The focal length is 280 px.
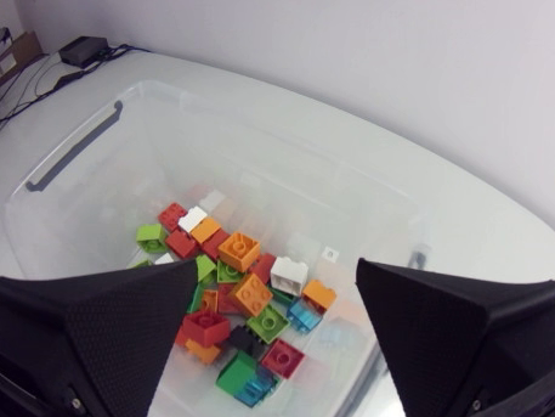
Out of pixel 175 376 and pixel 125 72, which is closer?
pixel 175 376

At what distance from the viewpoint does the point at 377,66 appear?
15.23 inches

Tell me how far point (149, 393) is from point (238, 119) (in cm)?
17.6

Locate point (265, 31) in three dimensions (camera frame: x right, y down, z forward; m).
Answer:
(-0.024, -0.333, 0.443)

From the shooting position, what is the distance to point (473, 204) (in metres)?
0.365

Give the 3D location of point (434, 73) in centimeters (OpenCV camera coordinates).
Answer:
(24.1, -20.4, 33.8)

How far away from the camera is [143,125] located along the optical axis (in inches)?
9.79

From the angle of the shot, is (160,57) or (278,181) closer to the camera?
(278,181)

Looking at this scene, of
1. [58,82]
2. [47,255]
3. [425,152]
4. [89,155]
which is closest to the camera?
[47,255]

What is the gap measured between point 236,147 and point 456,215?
1.107ft

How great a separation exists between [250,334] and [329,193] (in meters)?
0.158

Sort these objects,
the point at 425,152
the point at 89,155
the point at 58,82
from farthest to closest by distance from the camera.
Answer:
the point at 58,82 → the point at 425,152 → the point at 89,155

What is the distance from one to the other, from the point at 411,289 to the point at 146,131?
275mm

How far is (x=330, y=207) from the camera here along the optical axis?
0.195 meters

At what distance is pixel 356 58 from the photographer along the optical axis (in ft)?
1.304

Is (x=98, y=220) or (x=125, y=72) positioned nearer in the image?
(x=98, y=220)

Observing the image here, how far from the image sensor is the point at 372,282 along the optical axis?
0.092m

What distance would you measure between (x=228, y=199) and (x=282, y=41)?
352 millimetres

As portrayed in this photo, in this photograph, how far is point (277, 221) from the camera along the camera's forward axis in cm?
24.4

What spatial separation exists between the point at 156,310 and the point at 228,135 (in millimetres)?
161

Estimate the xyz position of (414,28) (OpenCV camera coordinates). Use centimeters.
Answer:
(20.0, -25.9, 30.2)

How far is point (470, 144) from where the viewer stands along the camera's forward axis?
1.253 ft

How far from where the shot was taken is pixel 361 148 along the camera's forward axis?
421 mm
